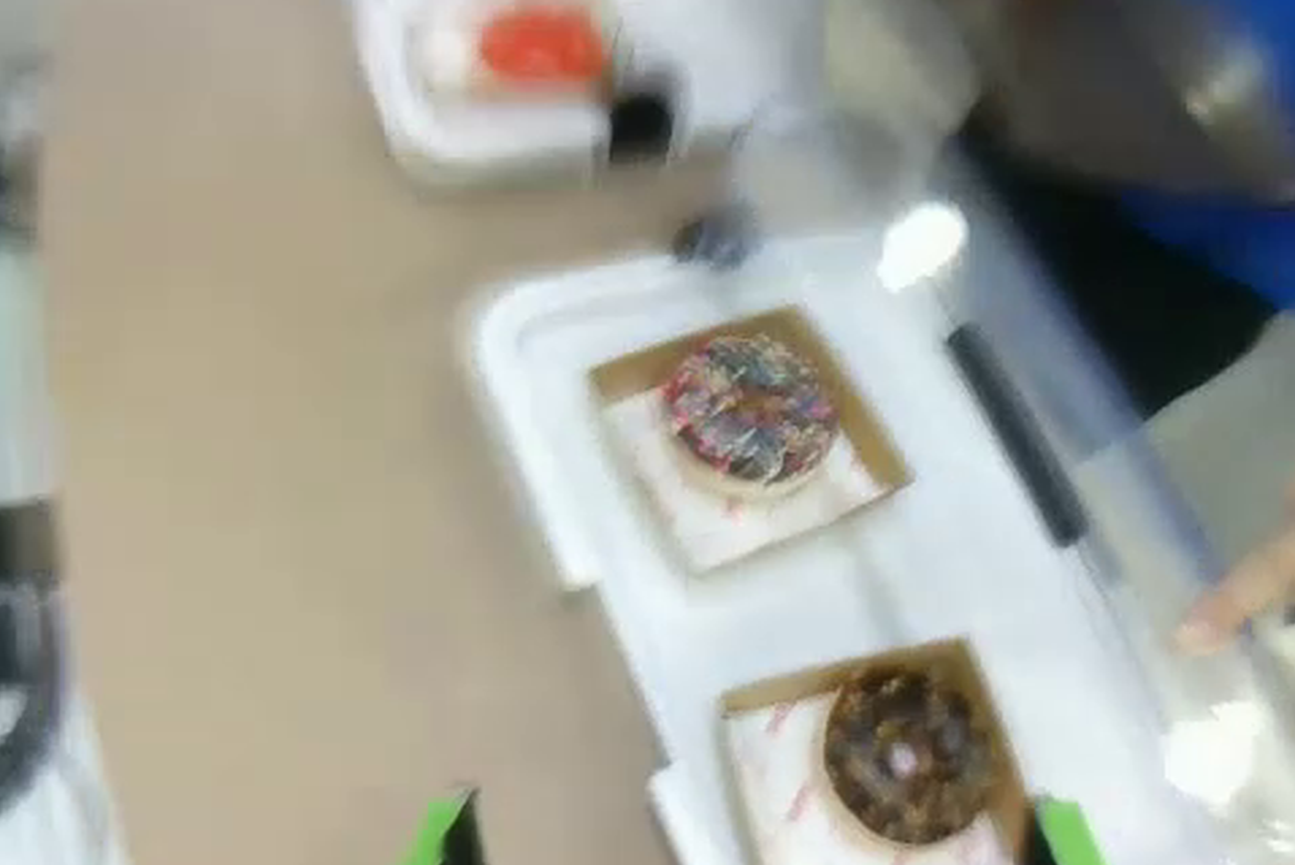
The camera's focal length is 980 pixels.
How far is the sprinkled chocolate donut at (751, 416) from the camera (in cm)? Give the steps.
Actual size ≈ 9.1 cm
Opposite edges: (692, 353), (810, 472)
Apparent size = √((810 - 692)² + (472 - 353)²) = 168 px
Depth = focal length × actual size / apparent size = 980 × 9.1 / 168 = 53.1 cm
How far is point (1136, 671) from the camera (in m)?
0.34
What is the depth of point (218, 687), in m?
0.43
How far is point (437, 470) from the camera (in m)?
0.50
